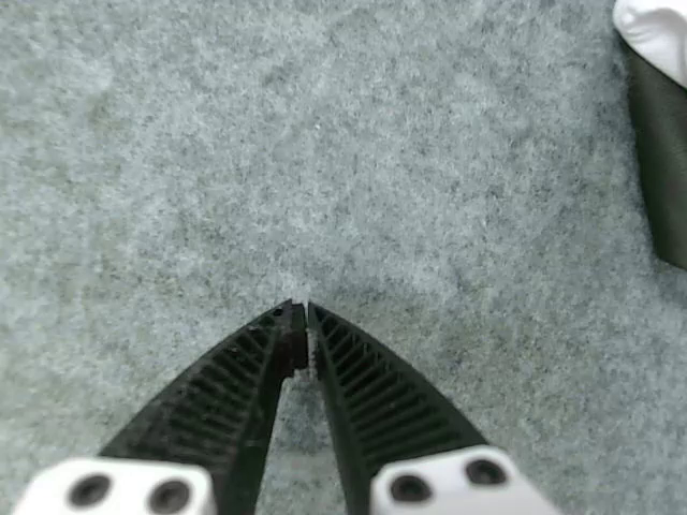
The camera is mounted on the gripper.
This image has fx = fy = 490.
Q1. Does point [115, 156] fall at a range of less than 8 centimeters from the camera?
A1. No

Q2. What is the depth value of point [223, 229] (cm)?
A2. ~13.4 centimeters

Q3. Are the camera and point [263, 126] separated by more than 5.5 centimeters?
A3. Yes

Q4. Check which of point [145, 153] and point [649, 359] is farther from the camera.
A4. Point [649, 359]

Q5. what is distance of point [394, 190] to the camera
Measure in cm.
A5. ~14.1 centimeters

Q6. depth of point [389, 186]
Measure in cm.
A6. ~14.0 centimeters

